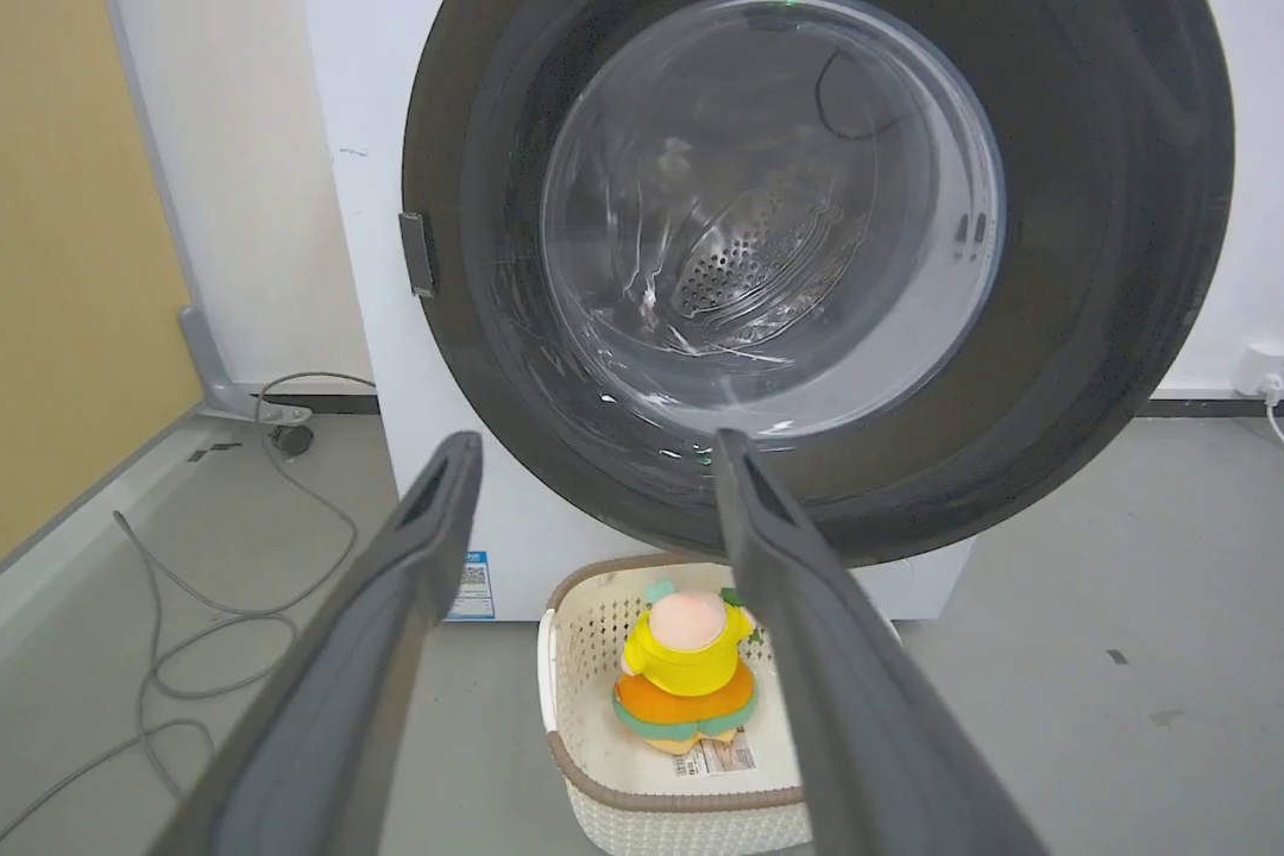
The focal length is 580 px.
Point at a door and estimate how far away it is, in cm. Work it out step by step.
Location: (1101, 358)
Endpoints: (411, 282), (1210, 282)
Apparent size = 1210 - 411 = 799 px
Physical size ≈ 49.5 cm
Depth = focal length * physical size / apparent size = 580 * 49.5 / 799 = 35.9 cm
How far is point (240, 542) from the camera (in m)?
0.86
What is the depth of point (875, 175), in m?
0.46
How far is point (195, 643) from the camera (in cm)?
70.6
